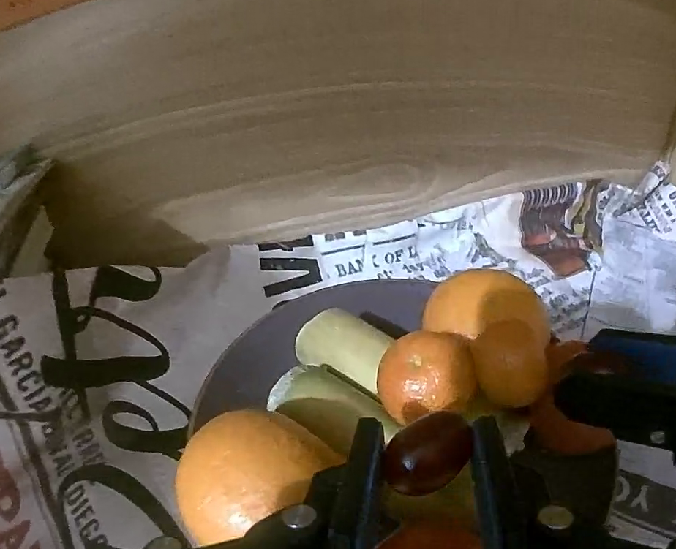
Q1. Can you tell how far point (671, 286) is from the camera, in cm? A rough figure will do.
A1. 29 centimeters

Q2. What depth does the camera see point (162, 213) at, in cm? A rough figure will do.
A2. 27 centimeters

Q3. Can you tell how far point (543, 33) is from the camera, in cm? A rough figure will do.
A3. 26 centimeters

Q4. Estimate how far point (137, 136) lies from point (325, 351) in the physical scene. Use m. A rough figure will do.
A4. 0.17 meters

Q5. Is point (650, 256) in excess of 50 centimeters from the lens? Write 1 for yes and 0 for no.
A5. 0

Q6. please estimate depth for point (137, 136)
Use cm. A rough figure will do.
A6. 24 centimeters

